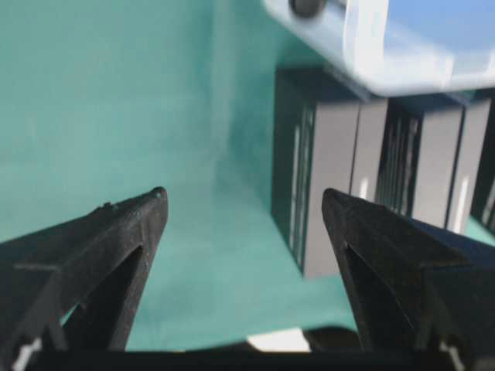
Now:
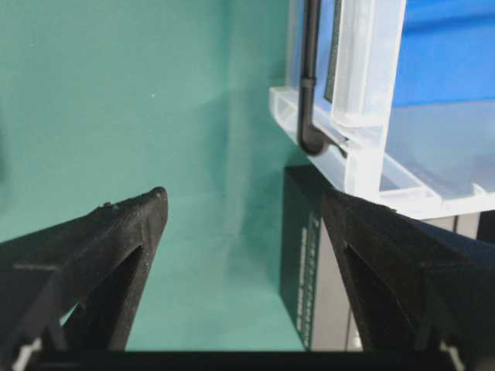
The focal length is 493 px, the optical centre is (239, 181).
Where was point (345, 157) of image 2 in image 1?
[344, 12]
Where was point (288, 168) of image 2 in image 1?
[283, 69]
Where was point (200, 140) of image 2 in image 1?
[181, 31]
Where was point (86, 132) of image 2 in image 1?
[50, 16]
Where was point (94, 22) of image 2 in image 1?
out of view
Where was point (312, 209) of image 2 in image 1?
[305, 103]
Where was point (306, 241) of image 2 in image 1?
[299, 140]
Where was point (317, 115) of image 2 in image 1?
out of view
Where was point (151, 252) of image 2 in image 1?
on the gripper
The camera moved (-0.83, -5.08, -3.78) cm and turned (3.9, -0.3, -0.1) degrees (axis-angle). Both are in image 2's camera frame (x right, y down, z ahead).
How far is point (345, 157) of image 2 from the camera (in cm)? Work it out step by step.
Same point in image 1: (344, 12)
Lens distortion: small
Corrected for the turn = (344, 12) rotated by (-3.9, 0.3, 0.1) degrees = (345, 49)
Disparity in y = 49 - 157 = -108 px
Pixels from centre = 49 - 181 = -132 px
Depth = (focal length * move down - pixels from centre * move ahead) / disparity = (493 * (-5.08) - (-132) * (-3.78)) / (-108) = (-2504.44 - 498.96) / (-108) = -3003.4 / (-108) = 27.8 cm
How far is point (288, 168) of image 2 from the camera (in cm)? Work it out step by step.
Same point in image 1: (283, 69)
Lens distortion: small
Corrected for the turn = (283, 69) rotated by (-3.9, 0.3, 0.1) degrees = (285, 104)
Disparity in y = 104 - 168 = -64 px
Pixels from centre = 104 - 181 = -77 px
Depth = (focal length * move down - pixels from centre * move ahead) / disparity = (493 * (-5.08) - (-77) * (-3.78)) / (-64) = (-2504.44 - 291.06) / (-64) = -2795.5 / (-64) = 43.7 cm
